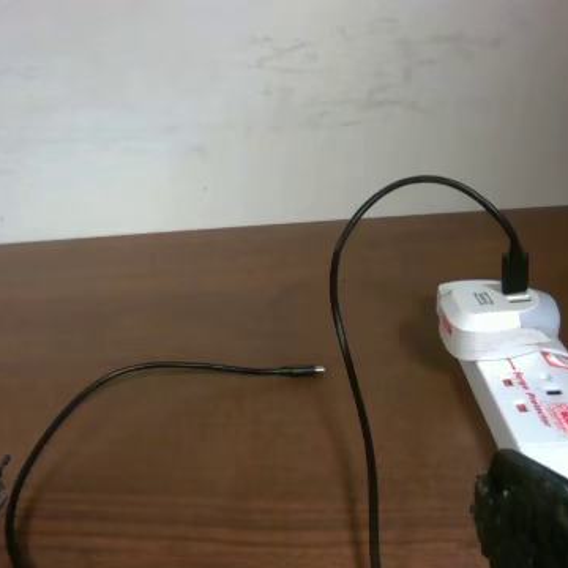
the power strip located at (554,420) forward separation from fingertips along the approach axis (mm) = 154
lateral correction for the power strip located at (554,420) = right
